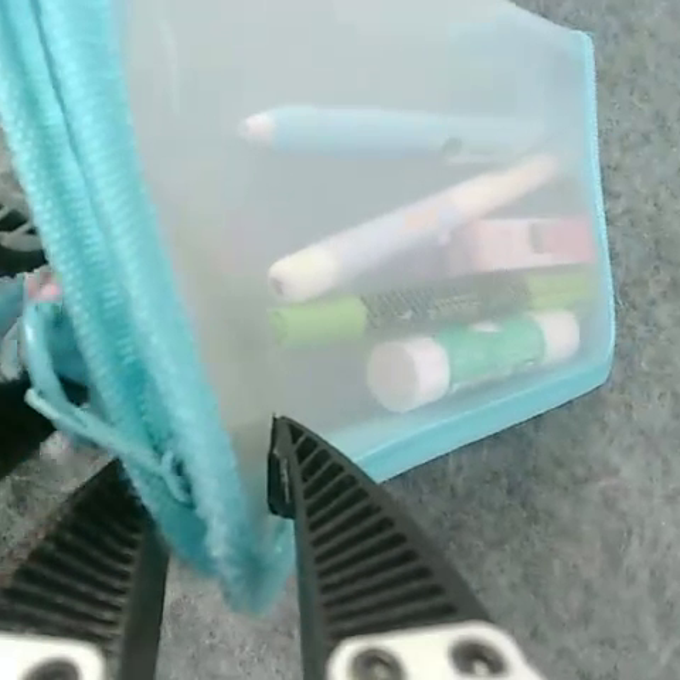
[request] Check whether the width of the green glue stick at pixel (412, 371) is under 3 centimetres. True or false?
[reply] true
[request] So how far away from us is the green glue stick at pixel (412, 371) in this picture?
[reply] 19.7 centimetres
